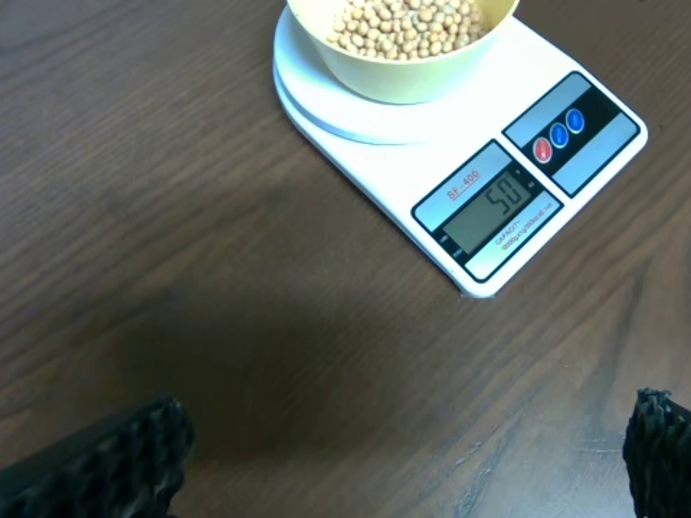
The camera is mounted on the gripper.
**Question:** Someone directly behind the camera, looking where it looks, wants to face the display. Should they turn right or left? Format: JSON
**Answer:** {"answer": "right"}

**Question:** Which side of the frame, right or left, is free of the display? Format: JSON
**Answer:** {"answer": "left"}

